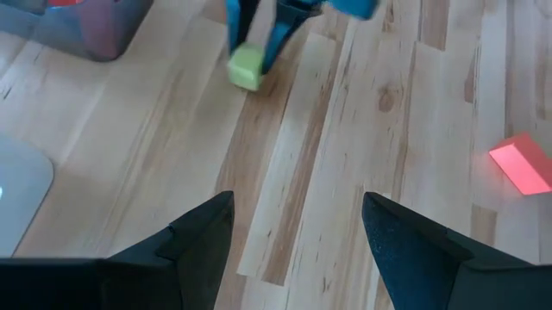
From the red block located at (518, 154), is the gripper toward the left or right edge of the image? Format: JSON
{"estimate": "left"}

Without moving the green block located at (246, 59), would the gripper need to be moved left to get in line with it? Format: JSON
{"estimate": true}

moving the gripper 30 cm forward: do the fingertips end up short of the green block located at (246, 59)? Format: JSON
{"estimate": false}

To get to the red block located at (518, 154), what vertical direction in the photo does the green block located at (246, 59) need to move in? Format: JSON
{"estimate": "down"}

